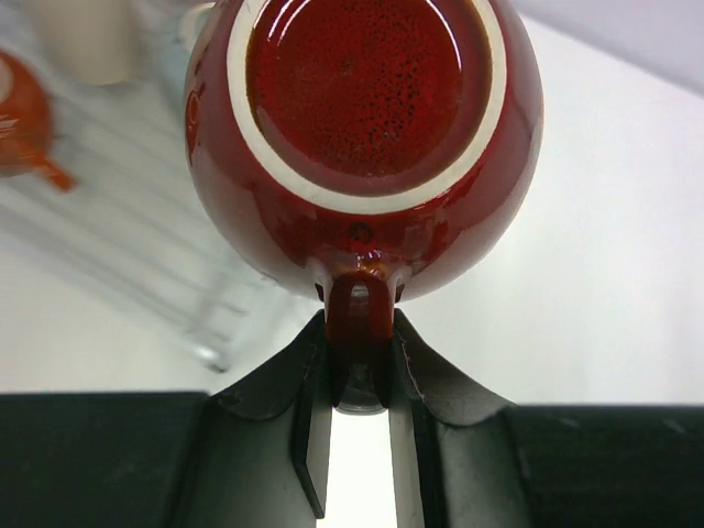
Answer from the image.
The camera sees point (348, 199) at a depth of 10.3 cm.
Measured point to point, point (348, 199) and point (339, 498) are 34.2 cm apart.
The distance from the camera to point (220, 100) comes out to 10.6 cm.
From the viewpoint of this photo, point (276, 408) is 6.7 cm away.
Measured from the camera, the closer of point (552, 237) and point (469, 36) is point (469, 36).
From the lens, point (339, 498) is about 36.7 cm away.
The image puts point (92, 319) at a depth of 34.6 cm.
